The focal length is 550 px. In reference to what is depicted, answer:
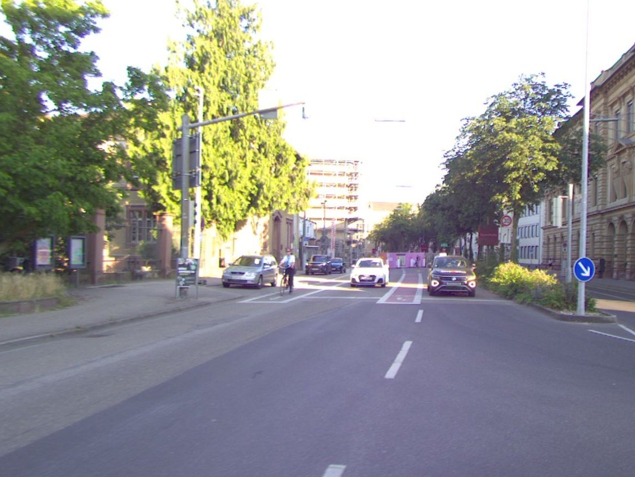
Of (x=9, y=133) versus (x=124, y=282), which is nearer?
(x=9, y=133)

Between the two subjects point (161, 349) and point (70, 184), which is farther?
point (70, 184)

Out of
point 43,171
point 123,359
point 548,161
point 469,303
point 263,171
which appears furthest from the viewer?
point 263,171

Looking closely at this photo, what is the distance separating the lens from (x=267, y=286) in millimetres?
26422

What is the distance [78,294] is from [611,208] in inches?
1648

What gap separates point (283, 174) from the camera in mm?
35295

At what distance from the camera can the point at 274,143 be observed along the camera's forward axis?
1358 inches

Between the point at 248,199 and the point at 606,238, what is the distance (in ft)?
102

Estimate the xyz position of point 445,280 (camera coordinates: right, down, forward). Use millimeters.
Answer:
(4858, 1532, 20518)

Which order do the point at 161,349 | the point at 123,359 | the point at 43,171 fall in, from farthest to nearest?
the point at 43,171, the point at 161,349, the point at 123,359

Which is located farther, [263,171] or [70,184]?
[263,171]

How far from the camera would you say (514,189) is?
25122 mm

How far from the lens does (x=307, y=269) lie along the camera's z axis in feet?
144

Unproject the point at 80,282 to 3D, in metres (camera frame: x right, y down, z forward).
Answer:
(-8.90, 1.63, 21.94)

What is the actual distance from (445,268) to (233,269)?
362 inches

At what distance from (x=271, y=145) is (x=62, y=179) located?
2067 centimetres

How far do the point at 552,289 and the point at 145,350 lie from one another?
12.5 m

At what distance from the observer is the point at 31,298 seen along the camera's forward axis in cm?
1326

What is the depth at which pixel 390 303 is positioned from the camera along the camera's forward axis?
667 inches

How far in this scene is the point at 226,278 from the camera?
24430 millimetres

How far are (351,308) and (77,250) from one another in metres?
11.1

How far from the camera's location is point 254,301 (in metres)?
18.8

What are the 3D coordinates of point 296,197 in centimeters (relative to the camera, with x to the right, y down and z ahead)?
(-125, -253, 3663)
